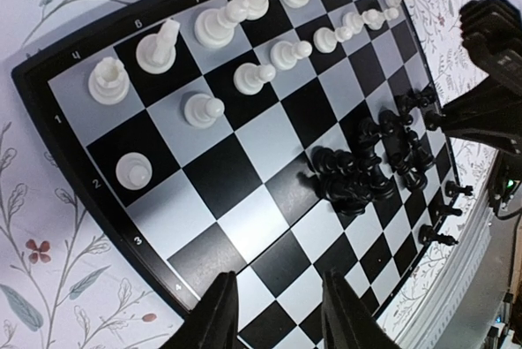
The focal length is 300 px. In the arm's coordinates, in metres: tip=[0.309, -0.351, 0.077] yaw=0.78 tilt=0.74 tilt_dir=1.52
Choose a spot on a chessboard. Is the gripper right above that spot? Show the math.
Chessboard: pixel (230, 202)
Going straight down, the gripper lands at: (217, 240)
Gap right in the image ≈ 0.008 m
Gap up in the image ≈ 0.019 m
Image right, in the arm's axes = (cos(yaw), sin(yaw)) = (cos(0.78), sin(0.78)) = (0.711, 0.703)
Image up, in the arm's axes = (-sin(yaw), cos(yaw)) = (-0.703, 0.711)
Move = gap right × image right + gap up × image up = 0.008 × (0.711, 0.703) + 0.019 × (-0.703, 0.711) = (-0.008, 0.019) m
Goal = tip + move = (0.309, -0.351) + (-0.008, 0.019) = (0.301, -0.332) m
Distance to move = √((-0.008)² + 0.019²) = 0.021 m
Lined up (within 0.02 m)? 0.021 ≥ 0.02, so no
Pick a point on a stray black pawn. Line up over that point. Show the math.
Stray black pawn: pixel (428, 234)
Going straight down, the gripper lands at: (217, 240)
Gap right in the image ≈ 0.193 m
Gap up in the image ≈ -0.036 m
Image right, in the arm's axes = (cos(yaw), sin(yaw)) = (cos(0.78), sin(0.78)) = (0.711, 0.703)
Image up, in the arm's axes = (-sin(yaw), cos(yaw)) = (-0.703, 0.711)
Move = gap right × image right + gap up × image up = 0.193 × (0.711, 0.703) + (-0.036) × (-0.703, 0.711) = (0.163, 0.110) m
Goal = tip + move = (0.309, -0.351) + (0.163, 0.110) = (0.472, -0.241) m
Distance to move = √(0.163² + 0.110²) = 0.197 m
Lined up before moving (within 0.02 m)? 0.197 ≥ 0.02, so no
